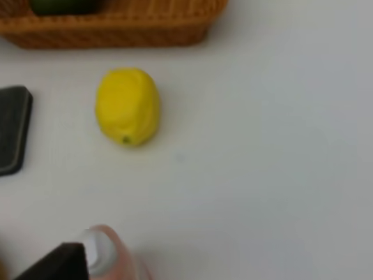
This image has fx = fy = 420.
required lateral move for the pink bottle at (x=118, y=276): left
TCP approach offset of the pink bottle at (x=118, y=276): 12.1cm
